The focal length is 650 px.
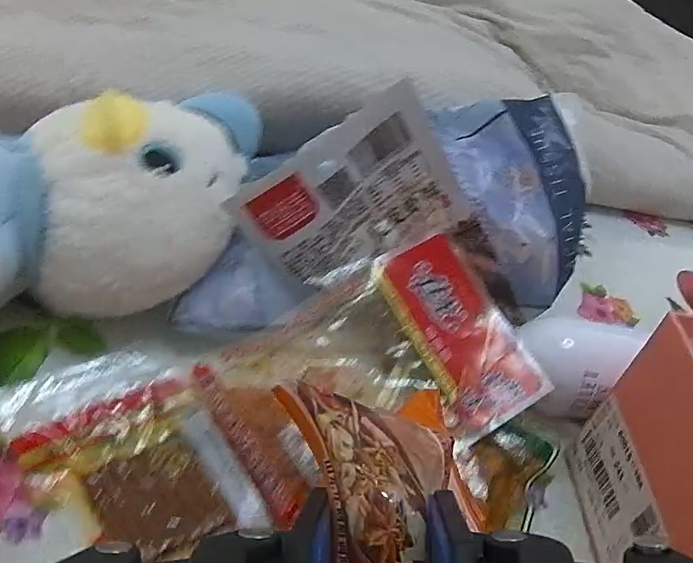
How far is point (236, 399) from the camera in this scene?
307 millimetres

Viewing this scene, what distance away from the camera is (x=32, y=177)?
0.29 m

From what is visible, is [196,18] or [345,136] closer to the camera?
[345,136]

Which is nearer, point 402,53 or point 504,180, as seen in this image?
point 504,180

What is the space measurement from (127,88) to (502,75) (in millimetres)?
342

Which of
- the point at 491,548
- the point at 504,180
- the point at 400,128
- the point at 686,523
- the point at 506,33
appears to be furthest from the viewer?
the point at 506,33

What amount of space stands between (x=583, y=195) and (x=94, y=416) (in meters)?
0.30

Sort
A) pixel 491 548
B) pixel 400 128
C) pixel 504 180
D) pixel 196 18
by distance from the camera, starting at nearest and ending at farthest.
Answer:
pixel 491 548 < pixel 400 128 < pixel 504 180 < pixel 196 18

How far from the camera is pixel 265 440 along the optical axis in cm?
29.6

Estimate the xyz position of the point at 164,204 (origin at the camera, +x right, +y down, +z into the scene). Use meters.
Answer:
(-0.087, -0.038, 0.302)

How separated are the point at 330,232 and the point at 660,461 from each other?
19.9 centimetres

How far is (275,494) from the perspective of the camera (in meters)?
0.28

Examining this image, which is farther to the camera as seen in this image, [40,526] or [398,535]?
[40,526]

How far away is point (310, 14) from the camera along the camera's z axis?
56.1 cm

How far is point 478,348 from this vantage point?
0.34m

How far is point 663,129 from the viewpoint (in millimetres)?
632

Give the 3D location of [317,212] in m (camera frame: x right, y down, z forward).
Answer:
(-0.014, -0.035, 0.324)

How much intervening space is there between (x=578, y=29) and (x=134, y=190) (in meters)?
0.60

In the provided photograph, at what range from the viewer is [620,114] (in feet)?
2.19

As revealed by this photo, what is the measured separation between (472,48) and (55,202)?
1.575ft

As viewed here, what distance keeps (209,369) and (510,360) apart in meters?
0.16

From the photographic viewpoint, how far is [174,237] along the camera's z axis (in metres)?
0.31

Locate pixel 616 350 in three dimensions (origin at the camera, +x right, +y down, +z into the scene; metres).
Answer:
(0.154, 0.037, 0.348)
